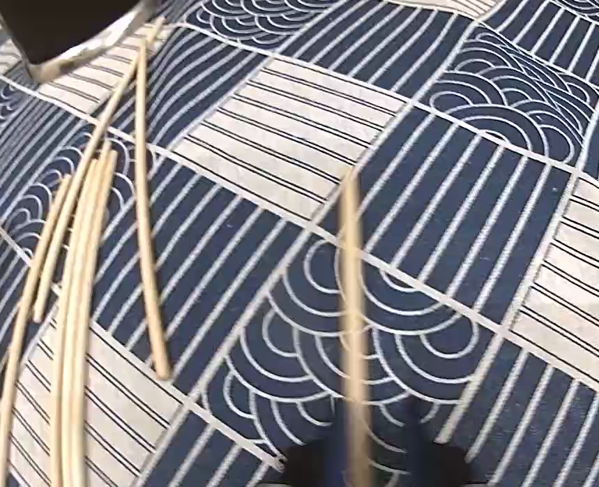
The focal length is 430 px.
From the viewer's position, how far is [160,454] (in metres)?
0.125

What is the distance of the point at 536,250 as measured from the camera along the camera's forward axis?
0.446 feet

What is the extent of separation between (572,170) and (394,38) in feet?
0.357

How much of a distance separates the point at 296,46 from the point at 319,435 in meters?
0.178

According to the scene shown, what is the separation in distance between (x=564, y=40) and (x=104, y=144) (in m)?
0.245

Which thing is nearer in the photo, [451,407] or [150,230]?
[451,407]

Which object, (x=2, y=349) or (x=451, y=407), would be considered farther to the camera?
(x=2, y=349)

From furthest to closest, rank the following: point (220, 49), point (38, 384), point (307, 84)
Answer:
point (220, 49) > point (307, 84) > point (38, 384)

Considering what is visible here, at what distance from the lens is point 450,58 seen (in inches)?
7.29

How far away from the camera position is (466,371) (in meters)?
0.122

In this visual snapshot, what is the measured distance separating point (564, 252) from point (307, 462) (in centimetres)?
11.5

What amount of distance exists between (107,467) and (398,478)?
100 millimetres

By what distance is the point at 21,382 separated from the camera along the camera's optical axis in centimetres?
14.5

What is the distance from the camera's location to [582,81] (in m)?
0.172

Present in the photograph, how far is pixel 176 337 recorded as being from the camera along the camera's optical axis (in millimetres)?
143

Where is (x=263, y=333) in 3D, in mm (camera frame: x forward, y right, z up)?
(138, -12, -29)

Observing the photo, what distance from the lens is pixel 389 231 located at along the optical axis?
148 millimetres

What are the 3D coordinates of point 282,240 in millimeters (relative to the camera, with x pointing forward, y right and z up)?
(153, -6, 1)

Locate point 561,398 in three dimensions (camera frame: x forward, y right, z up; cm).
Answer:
(11.2, 8.3, -4.8)

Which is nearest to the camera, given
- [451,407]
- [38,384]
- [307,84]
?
[451,407]

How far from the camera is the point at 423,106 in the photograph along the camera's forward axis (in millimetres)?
173

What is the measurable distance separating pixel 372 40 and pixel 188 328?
16.0cm

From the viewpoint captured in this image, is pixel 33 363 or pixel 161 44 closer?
pixel 33 363
